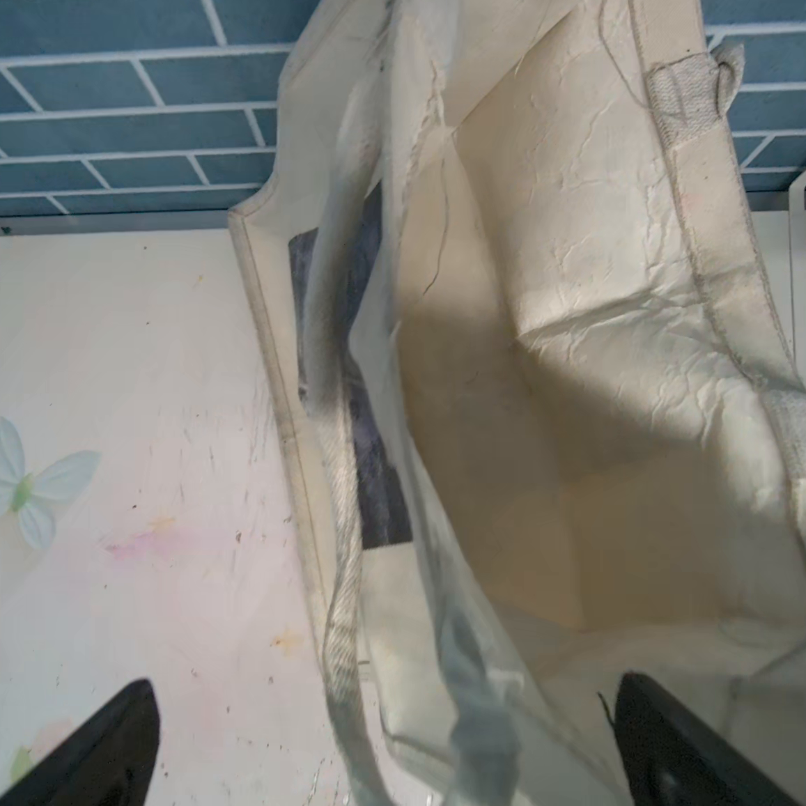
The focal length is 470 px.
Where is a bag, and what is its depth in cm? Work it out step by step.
Pixel: (553, 200)
Edge pixels: (284, 447), (785, 346)
Span in the image = √((785 - 284)² + (447 - 346)²) = 511 px
Actual span ≈ 32.7 cm
Distance = focal length · actual span / span in the image = 470 · 32.7 / 511 = 30.1 cm
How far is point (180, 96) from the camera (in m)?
0.33
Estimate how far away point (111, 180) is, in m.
0.40
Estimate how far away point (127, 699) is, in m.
0.08
